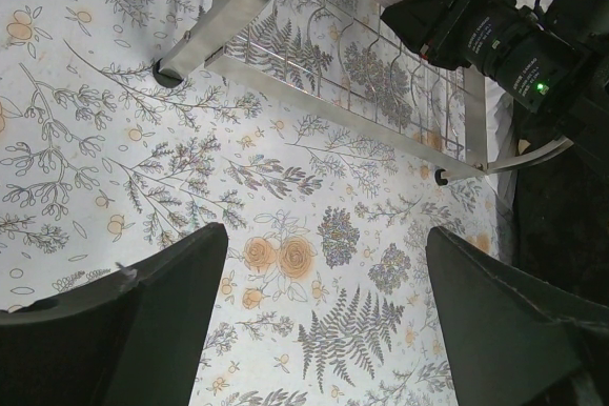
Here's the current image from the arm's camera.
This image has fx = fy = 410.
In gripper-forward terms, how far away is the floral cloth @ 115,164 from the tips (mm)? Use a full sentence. The forward distance from the fingertips along the gripper's axis to the floral cloth @ 115,164 is 115 millimetres.
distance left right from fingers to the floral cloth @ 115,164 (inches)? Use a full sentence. Laterally, the floral cloth @ 115,164 lies away from the gripper tips by 6 inches left.
